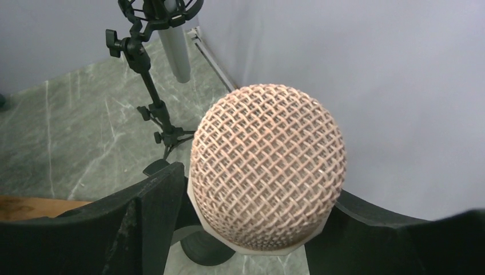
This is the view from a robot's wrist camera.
Suppose I flip the picture like a mirror. Where does the white microphone located at (x=172, y=36) land relative to the tan microphone located at (x=268, y=162): right or left?
right
Which appears later when sweeping across the photo from left to right, the white microphone located at (x=172, y=36) or the tan microphone located at (x=268, y=162)?
the tan microphone
Would the camera flash's light be weaker by the time it reached the white microphone located at (x=172, y=36) than at the tan microphone located at (x=268, y=162)?
yes
